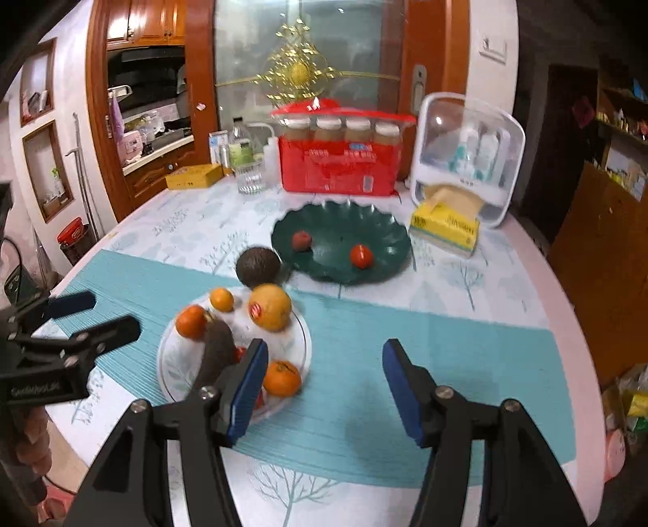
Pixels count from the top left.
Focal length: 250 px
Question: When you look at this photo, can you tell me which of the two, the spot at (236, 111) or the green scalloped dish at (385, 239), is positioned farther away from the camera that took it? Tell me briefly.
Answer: The spot at (236, 111) is farther.

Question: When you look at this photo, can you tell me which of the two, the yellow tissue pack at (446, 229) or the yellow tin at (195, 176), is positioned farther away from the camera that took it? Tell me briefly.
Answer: The yellow tin is farther.

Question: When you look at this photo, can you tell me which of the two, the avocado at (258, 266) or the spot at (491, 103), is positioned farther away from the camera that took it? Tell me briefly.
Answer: The spot at (491, 103) is farther.

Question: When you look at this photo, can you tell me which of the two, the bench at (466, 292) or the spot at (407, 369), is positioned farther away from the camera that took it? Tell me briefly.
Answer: The bench at (466, 292) is farther.

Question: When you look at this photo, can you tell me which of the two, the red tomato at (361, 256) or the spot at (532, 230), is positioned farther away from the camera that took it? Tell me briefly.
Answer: The spot at (532, 230) is farther.

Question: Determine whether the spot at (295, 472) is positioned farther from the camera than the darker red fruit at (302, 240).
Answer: no

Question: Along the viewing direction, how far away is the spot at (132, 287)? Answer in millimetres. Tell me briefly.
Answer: 349 millimetres or so.

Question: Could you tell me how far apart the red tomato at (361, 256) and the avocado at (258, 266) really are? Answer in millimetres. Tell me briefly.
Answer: approx 153 millimetres

